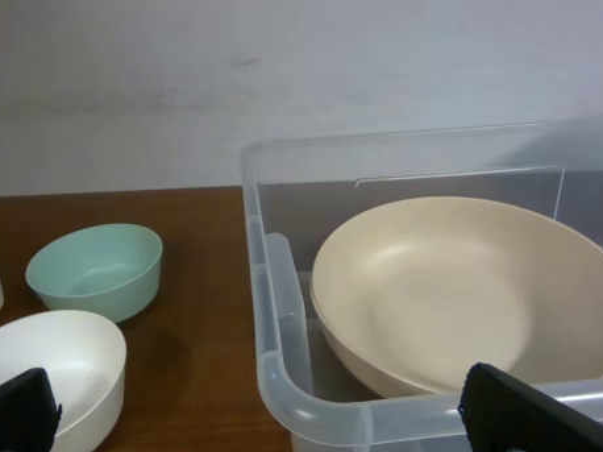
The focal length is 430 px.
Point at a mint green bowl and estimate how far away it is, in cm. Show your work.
Position in the image: (94, 272)
Opposite edges: (35, 255), (159, 280)
Size in the image = sqrt((159 - 35)^2 + (280 - 255)^2) = 126 px
Physical size ≈ 11.7 cm
Depth = focal length * physical size / size in the image = 430 * 11.7 / 126 = 39.9 cm
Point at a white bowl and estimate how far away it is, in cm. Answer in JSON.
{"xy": [460, 282], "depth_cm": 35.3}
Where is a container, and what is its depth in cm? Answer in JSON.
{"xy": [591, 170], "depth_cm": 38.2}
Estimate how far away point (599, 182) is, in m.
0.39
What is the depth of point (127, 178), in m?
0.63
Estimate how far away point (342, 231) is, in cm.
34.8
